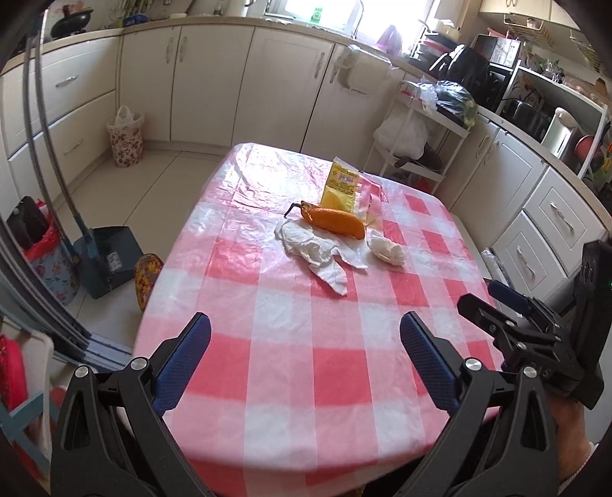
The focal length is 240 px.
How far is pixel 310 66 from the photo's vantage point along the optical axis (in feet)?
2.771

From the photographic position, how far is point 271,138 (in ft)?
3.687

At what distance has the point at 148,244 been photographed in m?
0.715

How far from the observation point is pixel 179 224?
815mm

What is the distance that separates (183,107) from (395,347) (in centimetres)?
131.3

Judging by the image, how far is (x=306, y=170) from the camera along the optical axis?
1.389ft

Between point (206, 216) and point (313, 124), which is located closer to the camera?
point (206, 216)

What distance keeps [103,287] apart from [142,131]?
38.00 inches

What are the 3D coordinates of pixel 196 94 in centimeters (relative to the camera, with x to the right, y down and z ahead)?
(-53.8, -76.8, 90.0)

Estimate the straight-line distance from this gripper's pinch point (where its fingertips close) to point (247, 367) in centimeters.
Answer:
8.9

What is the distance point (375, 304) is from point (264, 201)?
204mm

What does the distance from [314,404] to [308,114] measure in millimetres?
1170

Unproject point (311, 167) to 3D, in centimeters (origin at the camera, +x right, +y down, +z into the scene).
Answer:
(1.3, -15.7, 43.9)

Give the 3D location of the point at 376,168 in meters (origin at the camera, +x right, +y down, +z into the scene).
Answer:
(0.360, -0.402, 1.096)

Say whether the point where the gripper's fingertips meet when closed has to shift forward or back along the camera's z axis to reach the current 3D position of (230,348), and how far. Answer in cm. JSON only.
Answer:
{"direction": "forward", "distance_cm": 4.9}

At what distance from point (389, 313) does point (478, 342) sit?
0.540 ft

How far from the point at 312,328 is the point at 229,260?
0.110m

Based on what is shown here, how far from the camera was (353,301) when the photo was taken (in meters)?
0.254

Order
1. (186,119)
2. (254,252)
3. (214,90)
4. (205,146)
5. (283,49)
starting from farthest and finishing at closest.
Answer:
1. (205,146)
2. (186,119)
3. (214,90)
4. (283,49)
5. (254,252)

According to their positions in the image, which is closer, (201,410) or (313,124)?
(201,410)

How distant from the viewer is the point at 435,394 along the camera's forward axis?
0.068 metres

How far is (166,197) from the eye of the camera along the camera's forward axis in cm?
88.6

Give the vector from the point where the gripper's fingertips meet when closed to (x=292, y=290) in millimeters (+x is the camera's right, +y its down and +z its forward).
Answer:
(-12, 9, 110)

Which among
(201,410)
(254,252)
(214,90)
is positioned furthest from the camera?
(214,90)

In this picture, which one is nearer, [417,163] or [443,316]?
[443,316]

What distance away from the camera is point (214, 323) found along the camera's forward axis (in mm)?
190

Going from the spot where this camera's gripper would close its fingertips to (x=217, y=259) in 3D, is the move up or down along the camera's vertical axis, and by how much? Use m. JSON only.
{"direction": "up", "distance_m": 0.024}
